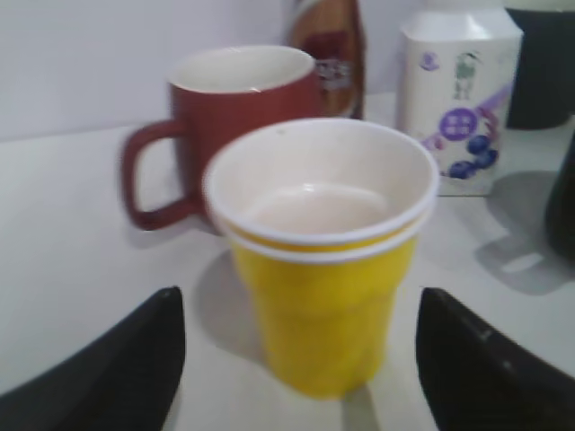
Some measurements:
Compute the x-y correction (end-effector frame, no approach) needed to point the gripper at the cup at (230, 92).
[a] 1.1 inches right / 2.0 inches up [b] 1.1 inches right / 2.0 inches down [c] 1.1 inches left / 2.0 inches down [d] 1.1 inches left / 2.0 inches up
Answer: [d]
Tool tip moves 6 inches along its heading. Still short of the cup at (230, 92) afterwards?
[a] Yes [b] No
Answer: [b]
